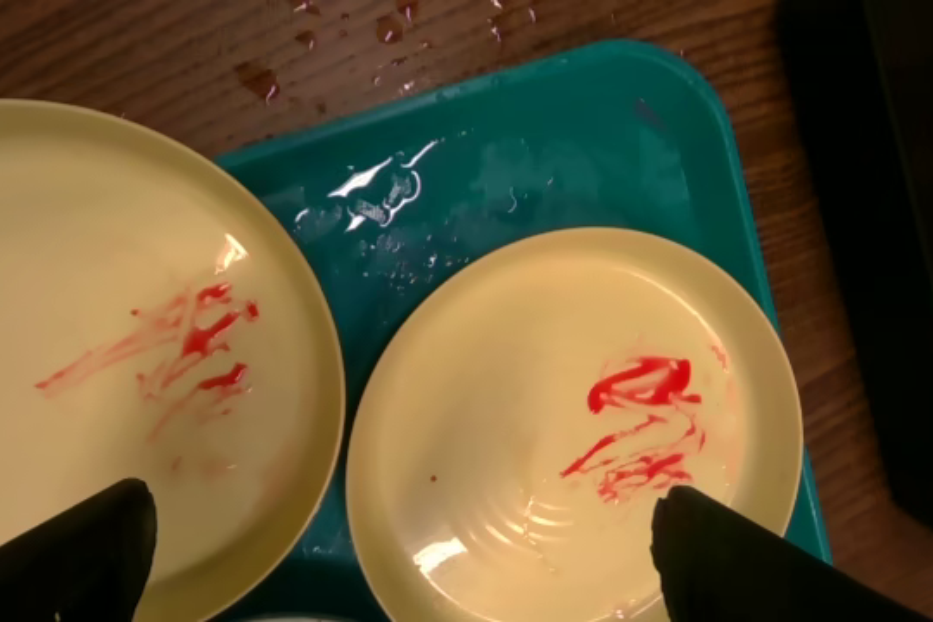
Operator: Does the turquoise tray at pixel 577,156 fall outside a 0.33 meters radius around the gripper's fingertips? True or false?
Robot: false
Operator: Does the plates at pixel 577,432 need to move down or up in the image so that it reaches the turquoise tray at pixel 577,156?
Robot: up
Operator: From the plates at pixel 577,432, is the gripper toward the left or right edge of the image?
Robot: left
